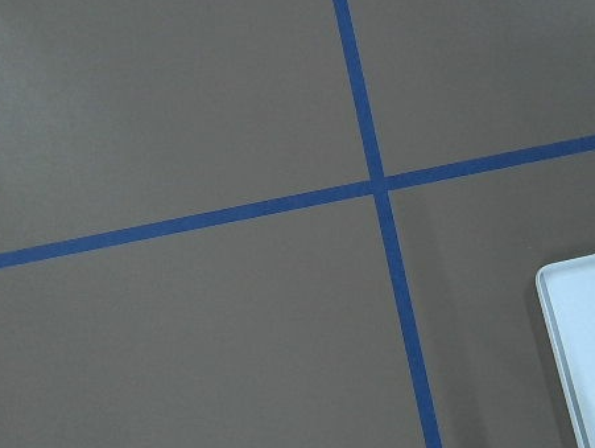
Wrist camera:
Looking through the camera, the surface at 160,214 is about 425 mm away.
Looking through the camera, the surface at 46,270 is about 427 mm away.
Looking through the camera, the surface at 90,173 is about 435 mm away.
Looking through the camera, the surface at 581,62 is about 411 mm away.
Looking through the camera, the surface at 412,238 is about 404 mm away.
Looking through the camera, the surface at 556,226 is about 395 mm away.
